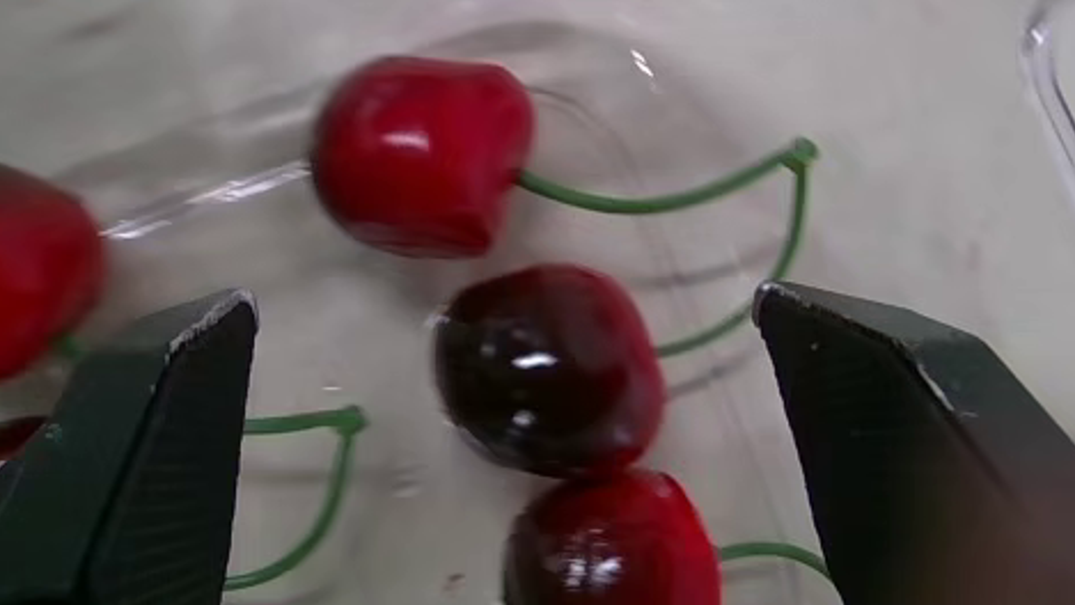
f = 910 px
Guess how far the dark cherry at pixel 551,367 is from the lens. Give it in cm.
The dark cherry at pixel 551,367 sits about 11.6 cm away.
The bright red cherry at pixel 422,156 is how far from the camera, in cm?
I'd say 12.3 cm.
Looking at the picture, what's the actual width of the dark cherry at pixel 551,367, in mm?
30 mm or so.
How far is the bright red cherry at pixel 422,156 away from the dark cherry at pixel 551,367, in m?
Around 0.033 m, point to point.
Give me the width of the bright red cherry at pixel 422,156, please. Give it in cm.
The bright red cherry at pixel 422,156: about 3.1 cm.
